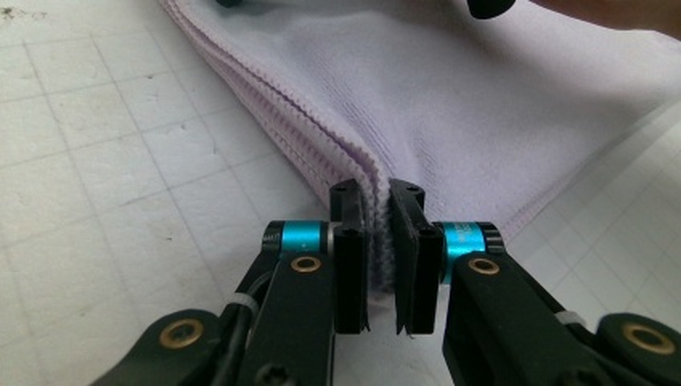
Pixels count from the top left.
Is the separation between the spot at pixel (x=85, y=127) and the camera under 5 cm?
No.
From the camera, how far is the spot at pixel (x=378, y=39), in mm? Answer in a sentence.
Looking through the camera, the spot at pixel (x=378, y=39) is about 166 mm away.
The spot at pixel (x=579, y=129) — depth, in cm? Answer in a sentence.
From where the picture was taken, the spot at pixel (x=579, y=129) is about 18.2 cm away.
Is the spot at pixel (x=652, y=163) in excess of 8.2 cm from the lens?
Yes.
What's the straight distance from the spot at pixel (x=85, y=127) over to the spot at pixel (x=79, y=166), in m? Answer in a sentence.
From the spot at pixel (x=85, y=127) to the spot at pixel (x=79, y=166) it is 0.015 m.
